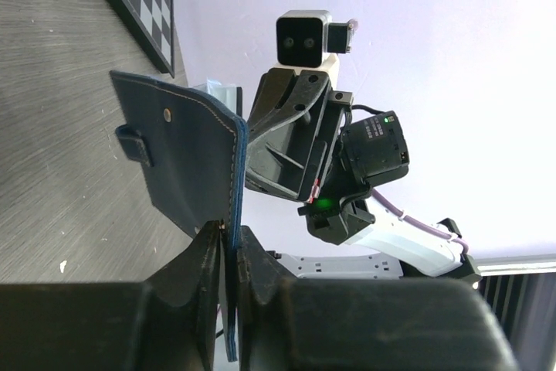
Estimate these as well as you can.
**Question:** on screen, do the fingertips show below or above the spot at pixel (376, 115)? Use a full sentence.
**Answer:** The fingertips appear below the spot at pixel (376, 115) in the 2D image.

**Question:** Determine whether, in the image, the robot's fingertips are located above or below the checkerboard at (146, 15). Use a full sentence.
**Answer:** The robot's fingertips appear below the checkerboard at (146, 15) in the image.

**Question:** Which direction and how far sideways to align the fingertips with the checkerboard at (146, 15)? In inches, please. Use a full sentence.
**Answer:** The lateral move that lines the hand up with the checkerboard at (146, 15) is 4.5 in to the left.

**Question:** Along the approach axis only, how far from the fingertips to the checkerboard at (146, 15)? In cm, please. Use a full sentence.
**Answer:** The approach-axis offset between the TCP and the checkerboard at (146, 15) is 39.6 cm.

